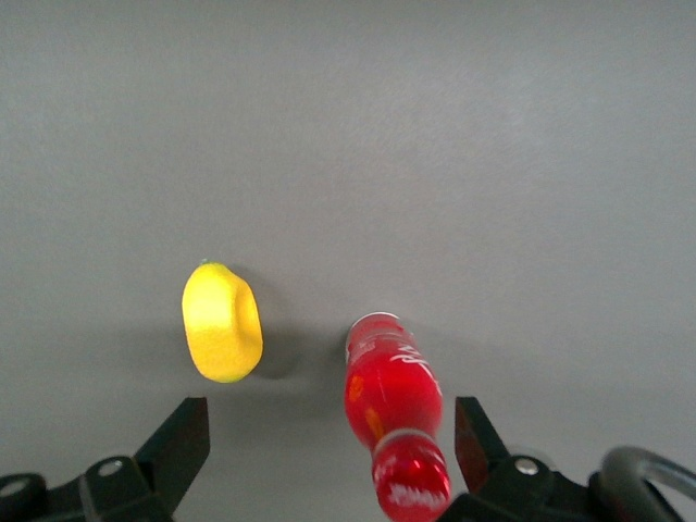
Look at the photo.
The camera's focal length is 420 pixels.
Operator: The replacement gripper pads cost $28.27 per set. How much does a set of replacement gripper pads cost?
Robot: $28.27
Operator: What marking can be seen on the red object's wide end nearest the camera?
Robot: It has pale, blurry lettering on a red background.
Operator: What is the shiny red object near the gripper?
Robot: A bottle
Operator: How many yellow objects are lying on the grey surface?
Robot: One
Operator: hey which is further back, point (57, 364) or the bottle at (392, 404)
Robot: Point (57, 364).
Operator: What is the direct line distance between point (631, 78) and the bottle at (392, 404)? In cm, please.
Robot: Approx. 30.5 centimetres.
